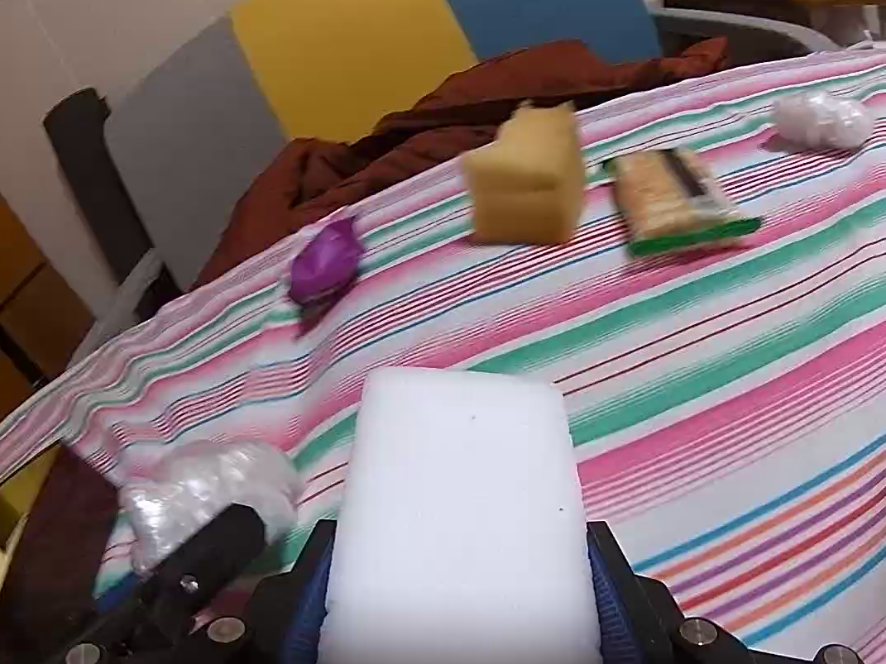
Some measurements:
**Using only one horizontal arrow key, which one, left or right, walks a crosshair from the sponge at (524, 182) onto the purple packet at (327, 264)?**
Left

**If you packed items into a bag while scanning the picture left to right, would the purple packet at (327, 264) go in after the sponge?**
No

